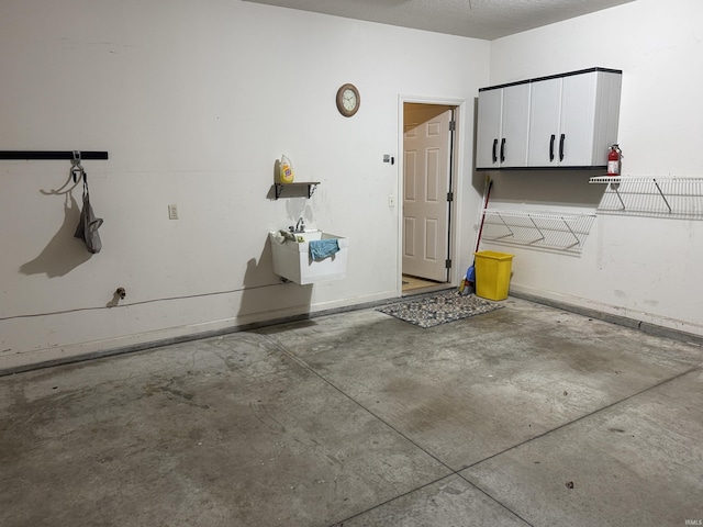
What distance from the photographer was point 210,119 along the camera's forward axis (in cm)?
399

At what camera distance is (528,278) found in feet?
17.4

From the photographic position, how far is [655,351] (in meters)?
3.77

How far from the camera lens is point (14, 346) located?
138 inches

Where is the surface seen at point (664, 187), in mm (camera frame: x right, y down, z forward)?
(2595, -634, 4023)

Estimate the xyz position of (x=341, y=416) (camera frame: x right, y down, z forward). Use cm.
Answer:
(-6, 90, 284)

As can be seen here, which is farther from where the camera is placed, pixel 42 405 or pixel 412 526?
pixel 42 405

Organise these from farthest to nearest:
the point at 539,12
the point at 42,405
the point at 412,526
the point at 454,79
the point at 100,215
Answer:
the point at 454,79 → the point at 539,12 → the point at 100,215 → the point at 42,405 → the point at 412,526

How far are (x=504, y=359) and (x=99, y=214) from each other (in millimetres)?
3247

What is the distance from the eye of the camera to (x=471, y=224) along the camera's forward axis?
5699 mm

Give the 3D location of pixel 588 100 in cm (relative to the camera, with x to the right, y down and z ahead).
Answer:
(204, -141, 418)

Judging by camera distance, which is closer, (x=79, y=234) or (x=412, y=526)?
(x=412, y=526)

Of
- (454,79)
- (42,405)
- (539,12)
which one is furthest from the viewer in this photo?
(454,79)

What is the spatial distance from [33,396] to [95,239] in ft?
3.68

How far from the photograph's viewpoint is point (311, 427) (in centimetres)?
272

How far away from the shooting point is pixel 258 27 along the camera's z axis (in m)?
4.08

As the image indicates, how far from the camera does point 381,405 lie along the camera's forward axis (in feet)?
9.73

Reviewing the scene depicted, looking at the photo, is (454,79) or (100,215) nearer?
(100,215)

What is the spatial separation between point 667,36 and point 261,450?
432cm

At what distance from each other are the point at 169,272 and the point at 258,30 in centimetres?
217

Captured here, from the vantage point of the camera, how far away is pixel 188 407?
298 cm

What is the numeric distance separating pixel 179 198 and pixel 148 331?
1119mm

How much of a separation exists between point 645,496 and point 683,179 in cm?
282
